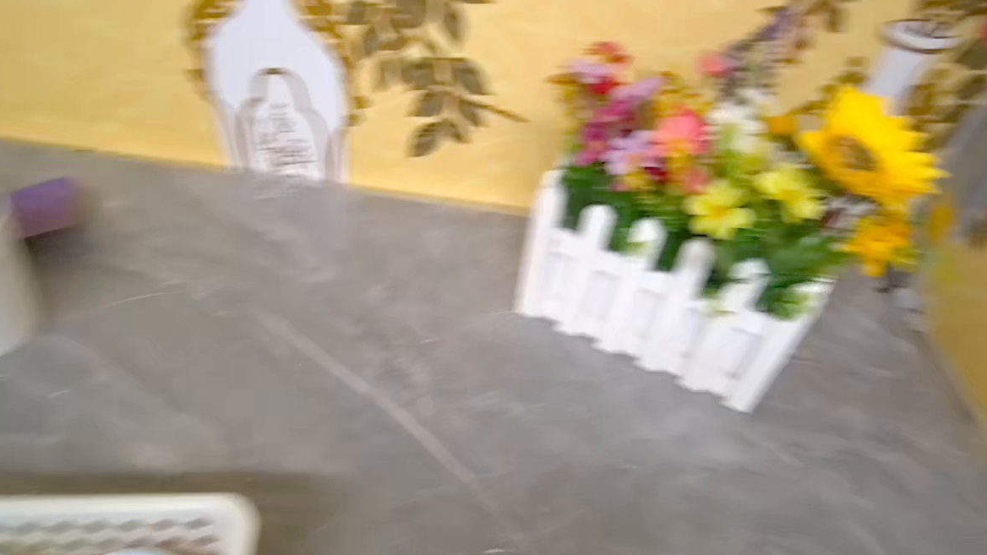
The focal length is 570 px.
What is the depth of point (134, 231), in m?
0.497
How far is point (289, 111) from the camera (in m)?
0.560
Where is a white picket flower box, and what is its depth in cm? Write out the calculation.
Location: (641, 311)
Edge pixels: (525, 241), (794, 350)
Size in pixels = sqrt((794 - 525)^2 + (350 - 241)^2) = 290 px
Actual size ≈ 20.6 cm
Distance = focal length * actual size / size in pixels = 570 * 20.6 / 290 = 40.5 cm
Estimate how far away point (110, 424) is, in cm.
37.7
